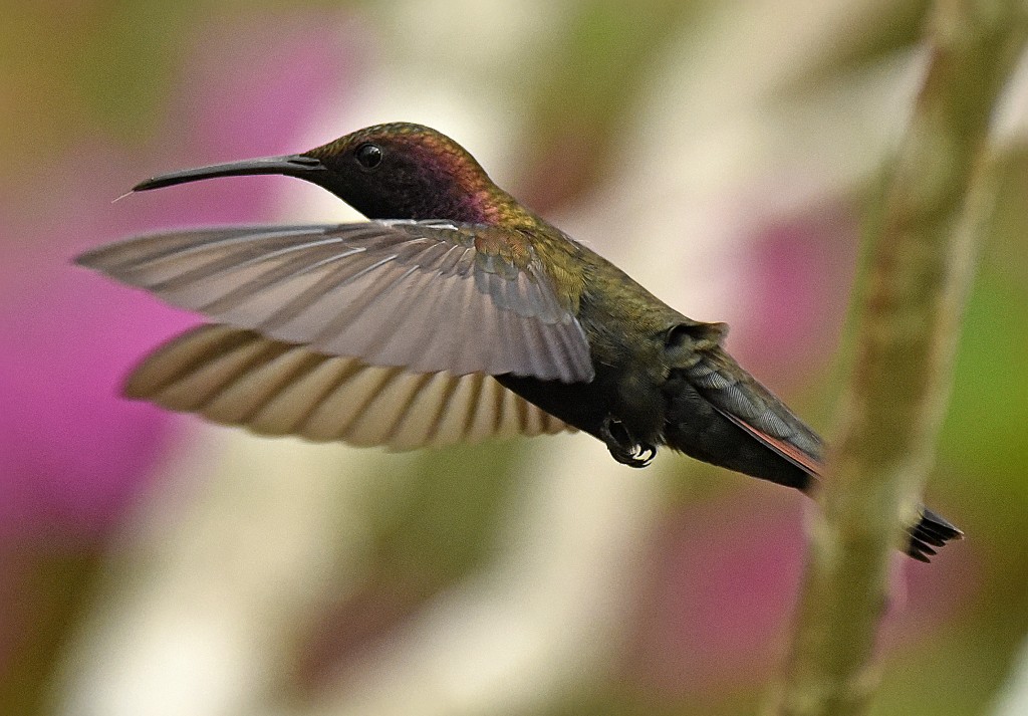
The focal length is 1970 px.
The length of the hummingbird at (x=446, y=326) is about 12.1 cm.
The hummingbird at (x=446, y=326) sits 24.1 cm from the camera.
